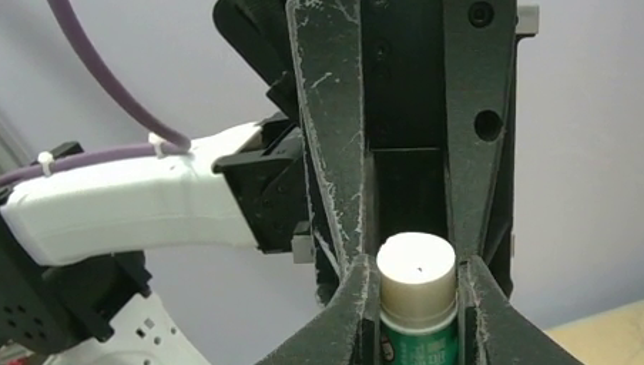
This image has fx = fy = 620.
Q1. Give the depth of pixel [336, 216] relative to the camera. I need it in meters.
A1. About 0.168 m.

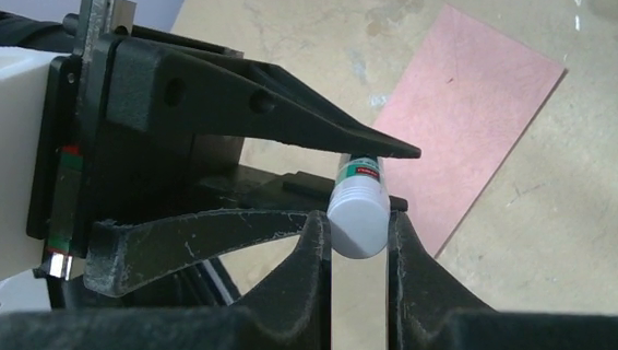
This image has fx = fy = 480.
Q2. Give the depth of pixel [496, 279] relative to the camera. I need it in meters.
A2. About 0.318 m.

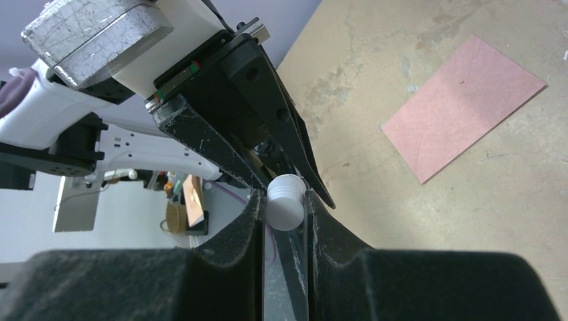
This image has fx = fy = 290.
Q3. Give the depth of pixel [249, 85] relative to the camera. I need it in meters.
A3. About 0.154 m.

